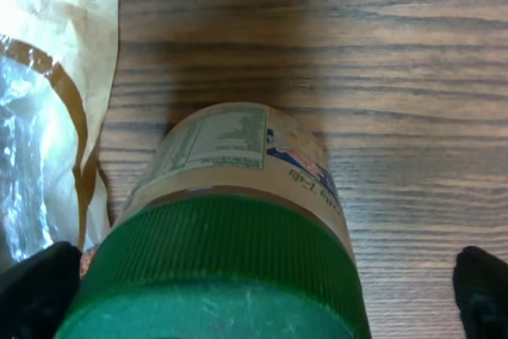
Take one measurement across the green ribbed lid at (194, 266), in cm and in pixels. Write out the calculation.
True size ≈ 5.5 cm
Opposite edges: (91, 266), (354, 266)
Apparent size = 354 - 91 = 263 px
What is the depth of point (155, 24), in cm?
13.0
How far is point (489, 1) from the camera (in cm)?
12.8
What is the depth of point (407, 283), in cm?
17.6
